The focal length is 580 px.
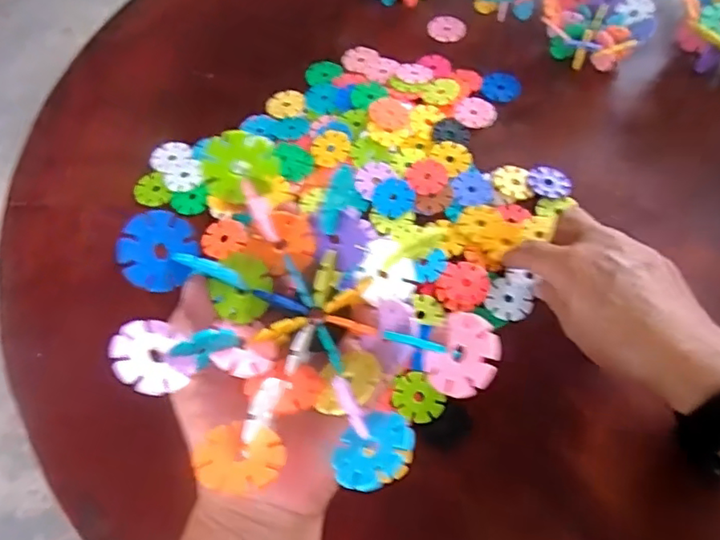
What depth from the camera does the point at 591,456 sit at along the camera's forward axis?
0.350m

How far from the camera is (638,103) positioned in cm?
48.6

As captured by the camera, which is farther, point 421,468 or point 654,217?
point 654,217

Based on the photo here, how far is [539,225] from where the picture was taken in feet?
1.375

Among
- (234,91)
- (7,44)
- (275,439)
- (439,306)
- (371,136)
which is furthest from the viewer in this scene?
(7,44)

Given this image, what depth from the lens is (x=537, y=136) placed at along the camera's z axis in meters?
0.468

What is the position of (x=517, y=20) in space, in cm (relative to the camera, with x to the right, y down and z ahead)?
(14.5, -23.1, 53.6)

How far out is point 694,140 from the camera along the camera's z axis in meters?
0.462

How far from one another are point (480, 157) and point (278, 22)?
0.239 metres

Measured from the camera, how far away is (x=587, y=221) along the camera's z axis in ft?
1.149

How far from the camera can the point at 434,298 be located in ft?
1.310

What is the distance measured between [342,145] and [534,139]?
0.154 metres

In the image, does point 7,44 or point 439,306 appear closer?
point 439,306

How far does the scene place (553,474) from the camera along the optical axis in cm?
34.7

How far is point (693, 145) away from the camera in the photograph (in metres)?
0.460

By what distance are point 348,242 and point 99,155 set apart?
0.312 metres

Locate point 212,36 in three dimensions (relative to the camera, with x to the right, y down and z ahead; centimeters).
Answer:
(-13.6, -21.6, 53.2)

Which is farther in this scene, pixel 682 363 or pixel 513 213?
pixel 513 213

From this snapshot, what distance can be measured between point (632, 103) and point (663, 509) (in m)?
0.321

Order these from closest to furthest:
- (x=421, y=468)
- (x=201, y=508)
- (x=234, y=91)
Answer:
(x=201, y=508) → (x=421, y=468) → (x=234, y=91)

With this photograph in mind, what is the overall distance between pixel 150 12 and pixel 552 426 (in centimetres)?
50.3

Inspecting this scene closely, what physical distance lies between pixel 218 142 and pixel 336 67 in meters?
0.305

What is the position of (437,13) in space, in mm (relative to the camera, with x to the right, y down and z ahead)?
(72, -241, 543)
